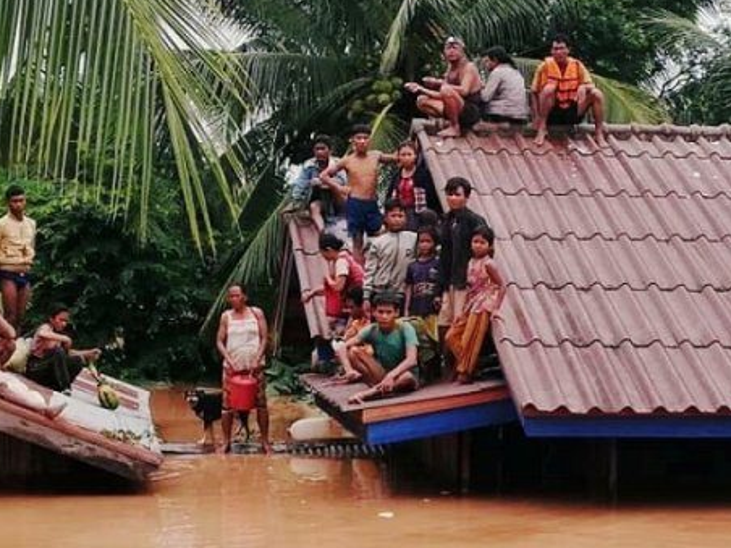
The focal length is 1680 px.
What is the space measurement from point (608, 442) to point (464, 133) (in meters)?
3.62

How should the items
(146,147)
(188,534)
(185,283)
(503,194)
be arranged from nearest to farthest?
(146,147), (188,534), (503,194), (185,283)

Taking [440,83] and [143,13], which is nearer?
[143,13]

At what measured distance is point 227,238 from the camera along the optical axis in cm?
2287

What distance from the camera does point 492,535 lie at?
10.4 metres

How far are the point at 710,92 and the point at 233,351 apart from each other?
1139 centimetres

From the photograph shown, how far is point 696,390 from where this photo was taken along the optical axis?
11203mm

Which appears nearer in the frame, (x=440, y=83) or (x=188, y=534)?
(x=188, y=534)

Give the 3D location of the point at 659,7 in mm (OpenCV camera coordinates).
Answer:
(4238, -3855, 24256)

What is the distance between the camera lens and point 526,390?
10967 mm

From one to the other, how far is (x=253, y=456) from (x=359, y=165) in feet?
9.13

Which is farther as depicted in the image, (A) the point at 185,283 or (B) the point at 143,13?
(A) the point at 185,283

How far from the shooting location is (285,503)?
1200 centimetres

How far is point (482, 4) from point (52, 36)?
53.8 feet

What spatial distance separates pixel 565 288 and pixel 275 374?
10182mm

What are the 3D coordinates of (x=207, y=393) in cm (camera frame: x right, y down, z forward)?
(-145, 110, 1560)

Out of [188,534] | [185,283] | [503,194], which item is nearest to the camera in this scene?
[188,534]

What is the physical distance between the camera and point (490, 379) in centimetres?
1179

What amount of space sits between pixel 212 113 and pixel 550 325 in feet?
22.9

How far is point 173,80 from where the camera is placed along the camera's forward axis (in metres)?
4.85

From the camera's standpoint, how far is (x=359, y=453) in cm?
1522

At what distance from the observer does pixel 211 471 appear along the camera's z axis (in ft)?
45.4

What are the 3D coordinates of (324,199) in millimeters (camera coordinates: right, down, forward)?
(-382, -693, 15777)
